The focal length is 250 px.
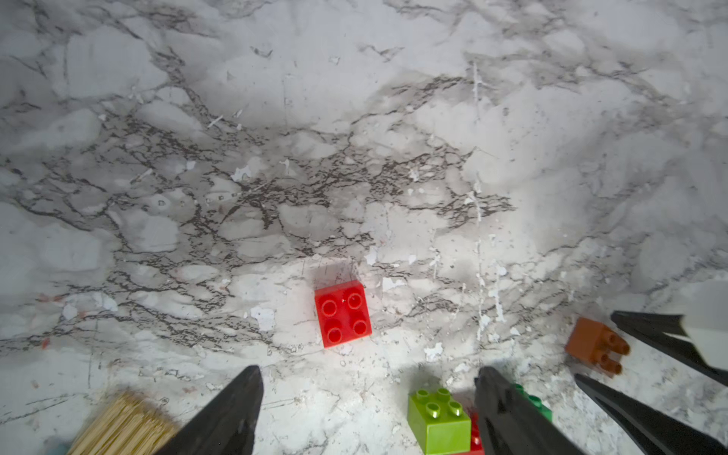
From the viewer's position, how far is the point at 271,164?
17.2cm

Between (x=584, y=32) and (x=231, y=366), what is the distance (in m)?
0.381

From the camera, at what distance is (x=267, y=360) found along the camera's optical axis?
170 millimetres

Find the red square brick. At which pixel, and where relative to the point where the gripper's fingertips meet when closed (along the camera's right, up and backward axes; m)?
[342,314], offset (-0.016, 0.002, -0.064)

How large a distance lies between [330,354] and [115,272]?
0.140 m

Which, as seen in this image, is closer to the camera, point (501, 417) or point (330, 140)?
point (501, 417)

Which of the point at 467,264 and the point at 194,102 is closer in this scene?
the point at 194,102

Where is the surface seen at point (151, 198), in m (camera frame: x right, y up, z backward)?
(-0.134, 0.020, -0.157)

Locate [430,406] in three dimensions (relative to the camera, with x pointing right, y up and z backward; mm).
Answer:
(42, -109, -170)

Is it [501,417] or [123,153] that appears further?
[123,153]

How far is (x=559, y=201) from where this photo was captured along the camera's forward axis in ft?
0.715

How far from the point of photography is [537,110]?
0.215 metres

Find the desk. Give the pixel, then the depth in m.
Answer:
[353, 117], 0.183 m

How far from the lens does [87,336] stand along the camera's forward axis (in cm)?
15.0

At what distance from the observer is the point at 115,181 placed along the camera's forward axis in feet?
0.505

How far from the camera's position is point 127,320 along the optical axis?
0.154 metres

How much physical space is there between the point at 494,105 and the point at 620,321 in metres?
0.187

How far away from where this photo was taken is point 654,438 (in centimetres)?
14.1

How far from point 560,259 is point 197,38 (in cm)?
31.1
